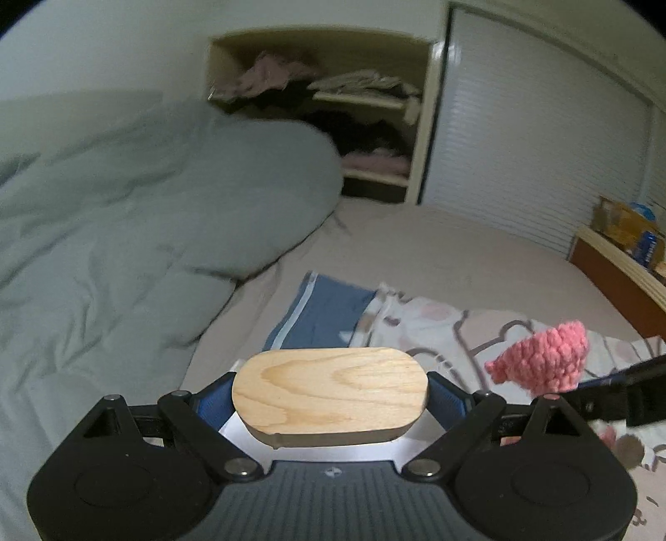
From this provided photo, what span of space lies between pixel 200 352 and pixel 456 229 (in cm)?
80.5

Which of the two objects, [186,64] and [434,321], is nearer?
[434,321]

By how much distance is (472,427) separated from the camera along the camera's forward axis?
0.074 metres

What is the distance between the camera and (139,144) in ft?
1.599

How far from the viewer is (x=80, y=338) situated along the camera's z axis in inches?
8.32

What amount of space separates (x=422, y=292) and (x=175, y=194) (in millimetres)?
476

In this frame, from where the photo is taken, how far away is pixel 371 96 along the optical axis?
0.848m

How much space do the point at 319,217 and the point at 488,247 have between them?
1.602 feet

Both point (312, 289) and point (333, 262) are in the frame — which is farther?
point (333, 262)

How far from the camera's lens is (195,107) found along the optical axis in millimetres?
661

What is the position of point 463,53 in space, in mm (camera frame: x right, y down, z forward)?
(437, -840, 711)

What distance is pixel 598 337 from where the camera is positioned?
43.5 cm

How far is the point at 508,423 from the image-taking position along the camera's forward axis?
0.080 metres

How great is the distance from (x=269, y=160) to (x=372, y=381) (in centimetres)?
72.2

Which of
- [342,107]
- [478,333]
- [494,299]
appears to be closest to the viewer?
[478,333]

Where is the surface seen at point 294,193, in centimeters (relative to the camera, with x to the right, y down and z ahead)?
(-8.8, -26.1, 69.3)

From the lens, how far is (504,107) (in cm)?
77.0
